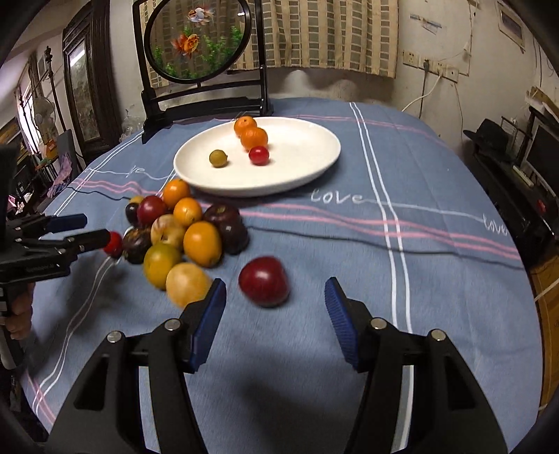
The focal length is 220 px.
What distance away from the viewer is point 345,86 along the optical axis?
34.52 inches

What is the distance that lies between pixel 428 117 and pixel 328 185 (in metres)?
1.061

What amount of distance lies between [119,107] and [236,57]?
1.478 metres

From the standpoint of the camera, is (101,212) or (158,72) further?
(158,72)

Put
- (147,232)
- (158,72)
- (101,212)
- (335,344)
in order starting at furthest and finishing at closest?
(158,72)
(101,212)
(147,232)
(335,344)

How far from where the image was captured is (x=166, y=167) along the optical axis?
33.8 cm

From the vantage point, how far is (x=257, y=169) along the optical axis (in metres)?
0.300

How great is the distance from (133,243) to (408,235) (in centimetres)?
28.8

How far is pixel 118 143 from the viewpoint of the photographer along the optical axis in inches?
45.80

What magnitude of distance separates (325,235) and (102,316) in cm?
24.3

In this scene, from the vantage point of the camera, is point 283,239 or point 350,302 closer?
point 350,302

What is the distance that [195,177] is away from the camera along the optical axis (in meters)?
0.291

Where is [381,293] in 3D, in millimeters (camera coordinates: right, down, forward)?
(87, 54, 158)

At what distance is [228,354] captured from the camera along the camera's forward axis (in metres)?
0.135

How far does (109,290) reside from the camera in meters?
0.171

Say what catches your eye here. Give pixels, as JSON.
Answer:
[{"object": "white round plate", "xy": [307, 164]}]

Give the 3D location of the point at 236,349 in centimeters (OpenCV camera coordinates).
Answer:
(-3.0, 9.0, 13.8)

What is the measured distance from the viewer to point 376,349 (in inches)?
2.42
